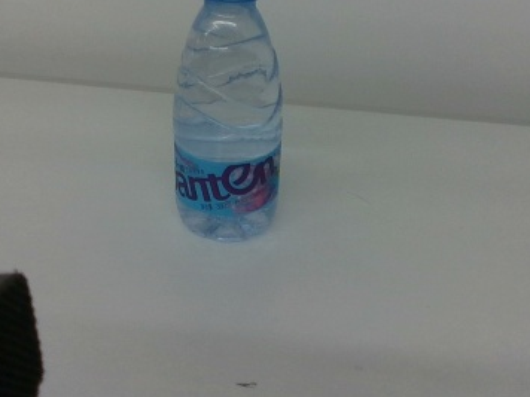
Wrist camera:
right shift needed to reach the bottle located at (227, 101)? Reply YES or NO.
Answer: NO.
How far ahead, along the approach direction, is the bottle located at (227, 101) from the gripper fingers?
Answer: The bottle located at (227, 101) is 244 mm ahead.
